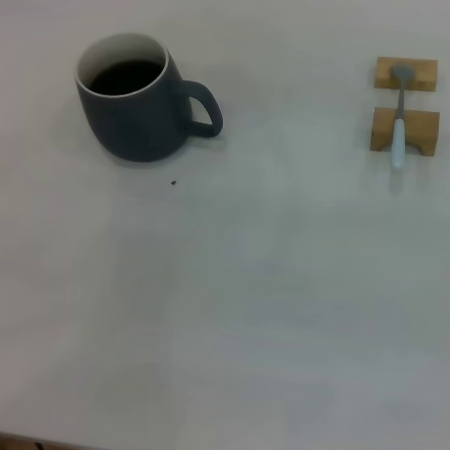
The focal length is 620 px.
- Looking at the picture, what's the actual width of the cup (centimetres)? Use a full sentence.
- The span of the cup from edge to edge is 9.1 cm.
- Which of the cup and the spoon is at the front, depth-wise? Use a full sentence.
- Of the cup and the spoon, the one in front from the camera's view is the cup.
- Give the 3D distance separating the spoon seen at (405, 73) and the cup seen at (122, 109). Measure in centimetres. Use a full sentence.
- In the real scene, the spoon seen at (405, 73) and the cup seen at (122, 109) are separated by 27.7 cm, point to point.
